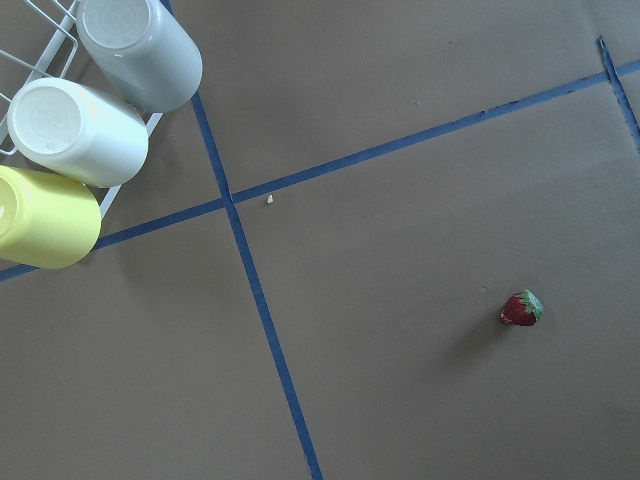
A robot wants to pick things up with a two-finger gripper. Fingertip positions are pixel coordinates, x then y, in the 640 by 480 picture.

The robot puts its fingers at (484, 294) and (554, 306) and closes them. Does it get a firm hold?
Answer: Yes

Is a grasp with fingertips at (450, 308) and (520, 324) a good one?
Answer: No

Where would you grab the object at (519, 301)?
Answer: [[515, 336], [521, 279]]

